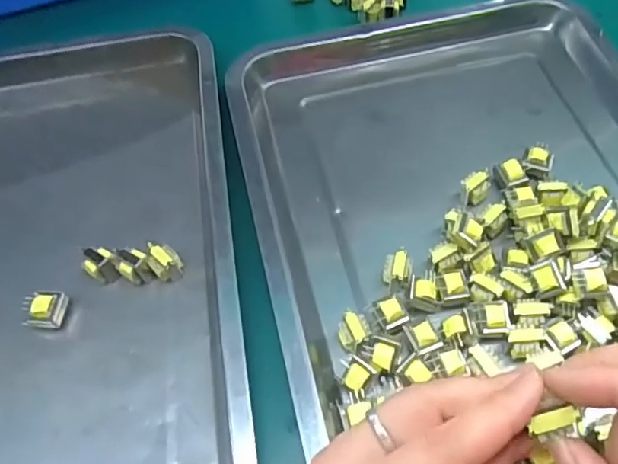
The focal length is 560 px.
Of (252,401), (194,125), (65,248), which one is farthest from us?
(194,125)

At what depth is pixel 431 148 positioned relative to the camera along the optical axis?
39.8 centimetres

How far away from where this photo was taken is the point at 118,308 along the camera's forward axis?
352mm

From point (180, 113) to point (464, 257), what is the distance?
0.238 metres

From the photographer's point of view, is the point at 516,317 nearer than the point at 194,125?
Yes

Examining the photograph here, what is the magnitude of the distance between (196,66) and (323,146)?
0.390 feet

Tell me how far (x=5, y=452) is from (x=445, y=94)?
362 millimetres

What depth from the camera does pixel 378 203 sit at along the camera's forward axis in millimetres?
377

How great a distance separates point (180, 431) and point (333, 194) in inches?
6.85

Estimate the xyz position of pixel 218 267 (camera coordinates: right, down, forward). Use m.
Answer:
(-0.052, 0.021, 0.336)

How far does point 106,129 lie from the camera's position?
0.436m

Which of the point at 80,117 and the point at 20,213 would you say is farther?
the point at 80,117

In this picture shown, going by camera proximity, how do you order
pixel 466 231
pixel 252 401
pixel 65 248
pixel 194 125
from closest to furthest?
pixel 252 401
pixel 466 231
pixel 65 248
pixel 194 125

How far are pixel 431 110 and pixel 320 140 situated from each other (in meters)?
0.088

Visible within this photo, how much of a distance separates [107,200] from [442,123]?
243 mm

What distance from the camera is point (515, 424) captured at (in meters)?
0.186

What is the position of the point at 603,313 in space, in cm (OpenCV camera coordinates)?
(16.6, 4.6, 30.3)

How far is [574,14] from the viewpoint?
0.426m

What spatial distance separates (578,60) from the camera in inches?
16.56

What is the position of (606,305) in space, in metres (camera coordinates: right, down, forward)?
(0.168, 0.042, 0.303)

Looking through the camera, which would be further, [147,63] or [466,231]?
[147,63]

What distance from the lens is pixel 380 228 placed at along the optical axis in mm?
366

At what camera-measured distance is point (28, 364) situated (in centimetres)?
34.0
